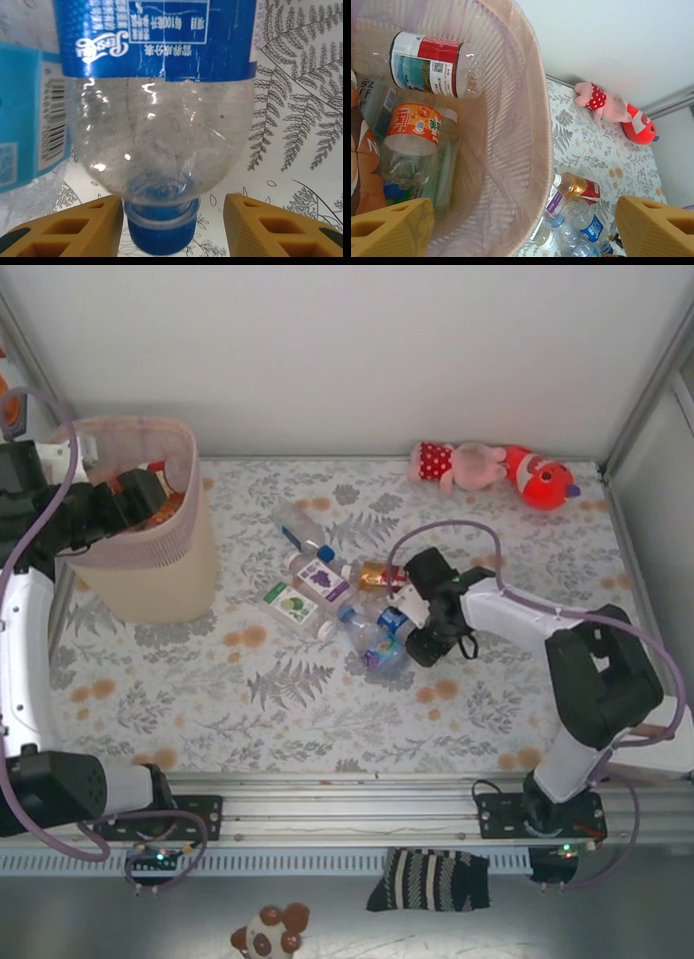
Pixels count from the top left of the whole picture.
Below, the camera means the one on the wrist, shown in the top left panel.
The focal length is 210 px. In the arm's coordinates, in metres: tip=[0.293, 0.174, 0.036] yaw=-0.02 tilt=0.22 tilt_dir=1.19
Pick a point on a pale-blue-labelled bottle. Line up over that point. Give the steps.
Pale-blue-labelled bottle: at (26, 118)
Where the gripper would land: (173, 205)
Offset right in the image ≈ -0.040 m
Offset up in the image ≈ 0.046 m
Image right, in the arm's axes = (cos(yaw), sin(yaw)) = (cos(-0.02), sin(-0.02)) = (1.000, -0.020)
Image up, in the arm's axes = (-sin(yaw), cos(yaw)) = (0.020, 1.000)
Move = offset right × image right + offset up × image up = -0.040 × (1.000, -0.020) + 0.046 × (0.020, 1.000) = (-0.039, 0.047) m
Target = tip + move = (0.293, 0.174) + (-0.039, 0.047) = (0.254, 0.221) m
Length of the move = √((-0.039)² + 0.047²) = 0.061 m
Lined up already (within 0.02 m)? 0.061 ≥ 0.02, so no
